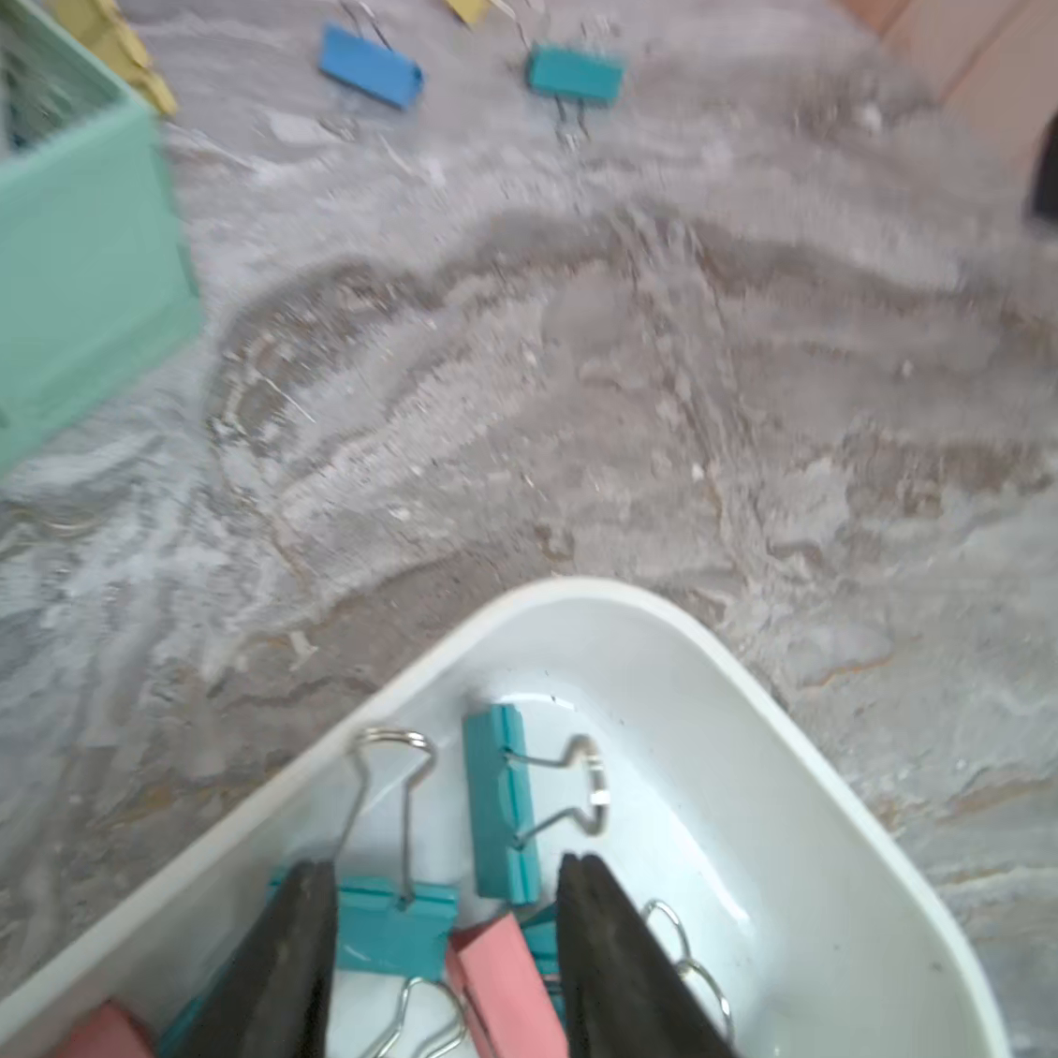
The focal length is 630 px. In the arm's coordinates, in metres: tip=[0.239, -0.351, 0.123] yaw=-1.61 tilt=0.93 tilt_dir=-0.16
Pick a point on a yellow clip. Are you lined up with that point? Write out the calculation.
Yellow clip: pixel (82, 7)
Where the gripper would land if it went straight down: (389, 863)
Error right in the image ≈ -0.139 m
Error up in the image ≈ 0.291 m
Image right, in the arm's axes = (cos(yaw), sin(yaw)) = (cos(-1.61), sin(-1.61)) = (-0.039, -0.999)
Image up, in the arm's axes = (-sin(yaw), cos(yaw)) = (0.999, -0.039)
Move = error right × image right + error up × image up = -0.139 × (-0.039, -0.999) + 0.291 × (0.999, -0.039) = (0.296, 0.128) m
Goal = tip + move = (0.239, -0.351) + (0.296, 0.128) = (0.535, -0.223) m
Distance to move = √(0.296² + 0.128²) = 0.322 m
Lined up (within 0.02 m)? 0.322 ≥ 0.02, so no
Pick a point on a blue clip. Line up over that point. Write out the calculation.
Blue clip: pixel (506, 866)
Where the gripper would land if it went straight down: (389, 863)
Error right in the image ≈ 0.030 m
Error up in the image ≈ 0.000 m
Image right, in the arm's axes = (cos(yaw), sin(yaw)) = (cos(-1.61), sin(-1.61)) = (-0.039, -0.999)
Image up, in the arm's axes = (-sin(yaw), cos(yaw)) = (0.999, -0.039)
Move = error right × image right + error up × image up = 0.030 × (-0.039, -0.999) + 0.000 × (0.999, -0.039) = (-0.001, -0.030) m
Goal = tip + move = (0.239, -0.351) + (-0.001, -0.030) = (0.238, -0.381) m
Distance to move = √((-0.001)² + (-0.030)²) = 0.030 m
Lined up already (within 0.02 m)? 0.030 ≥ 0.02, so no
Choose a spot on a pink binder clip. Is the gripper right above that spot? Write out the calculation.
Pink binder clip: pixel (513, 1021)
Where the gripper would land if it went straight down: (389, 863)
Error right in the image ≈ 0.030 m
Error up in the image ≈ -0.033 m
Image right, in the arm's axes = (cos(yaw), sin(yaw)) = (cos(-1.61), sin(-1.61)) = (-0.039, -0.999)
Image up, in the arm's axes = (-sin(yaw), cos(yaw)) = (0.999, -0.039)
Move = error right × image right + error up × image up = 0.030 × (-0.039, -0.999) + (-0.033) × (0.999, -0.039) = (-0.034, -0.029) m
Goal = tip + move = (0.239, -0.351) + (-0.034, -0.029) = (0.205, -0.380) m
Distance to move = √((-0.034)² + (-0.029)²) = 0.045 m
Lined up (within 0.02 m)? 0.045 ≥ 0.02, so no
